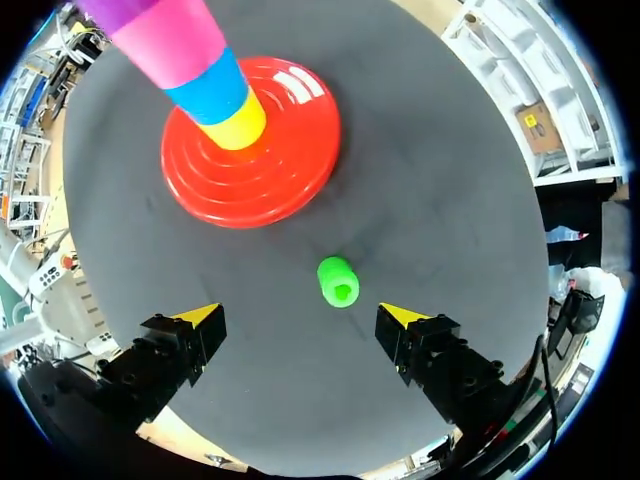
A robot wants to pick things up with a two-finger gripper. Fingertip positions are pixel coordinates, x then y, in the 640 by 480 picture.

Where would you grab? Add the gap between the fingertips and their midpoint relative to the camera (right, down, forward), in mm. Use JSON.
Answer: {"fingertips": [[308, 287], [364, 265]], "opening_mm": 46, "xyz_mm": [21, 33, 158]}

